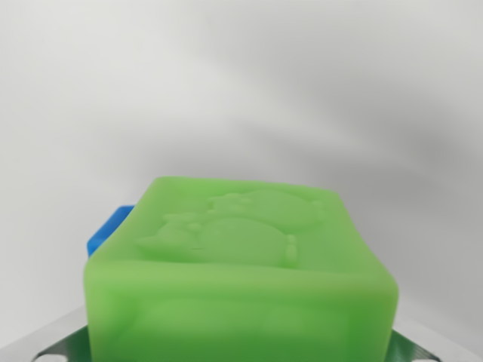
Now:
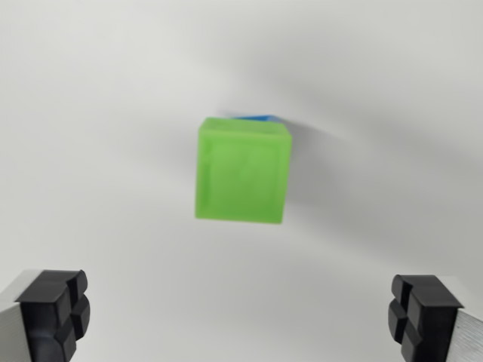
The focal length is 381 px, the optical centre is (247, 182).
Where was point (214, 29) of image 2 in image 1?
[124, 99]
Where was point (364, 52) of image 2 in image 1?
[320, 139]
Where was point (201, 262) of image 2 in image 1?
out of view
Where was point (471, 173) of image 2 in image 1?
[449, 289]
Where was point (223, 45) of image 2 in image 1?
[137, 120]
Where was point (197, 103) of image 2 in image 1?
[102, 188]
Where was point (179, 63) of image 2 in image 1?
[79, 139]
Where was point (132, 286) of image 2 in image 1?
out of view
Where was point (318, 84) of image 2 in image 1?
[260, 174]
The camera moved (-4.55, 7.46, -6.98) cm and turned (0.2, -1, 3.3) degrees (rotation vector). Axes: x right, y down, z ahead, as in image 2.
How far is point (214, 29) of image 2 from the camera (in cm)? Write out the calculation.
Same point in image 1: (124, 99)
Lens distortion: small
Corrected for the turn = (124, 99) rotated by (-0.2, 1, -3.3) degrees = (127, 108)
Parallax in x = 127 - 214 = -87 px
Pixels from centre = 127 - 247 = -120 px
Depth = (focal length * move right - pixels from centre * move ahead) / parallax = (381 * (-4.55) - (-120) * (-6.98)) / (-87) = (-1733.55 - 837.6) / (-87) = -2571.15 / (-87) = 29.6 cm
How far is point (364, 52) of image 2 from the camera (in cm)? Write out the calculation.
Same point in image 1: (320, 139)
Lens distortion: small
Corrected for the turn = (320, 139) rotated by (-0.2, 1, -3.3) degrees = (324, 136)
Parallax in y = 136 - 52 = 84 px
Pixels from centre = 136 - 182 = -46 px
Depth = (focal length * move down - pixels from centre * move ahead) / parallax = (381 * 7.46 - (-46) * (-6.98)) / 84 = (2842.26 - 321.08) / 84 = 2521.18 / 84 = 30.0 cm
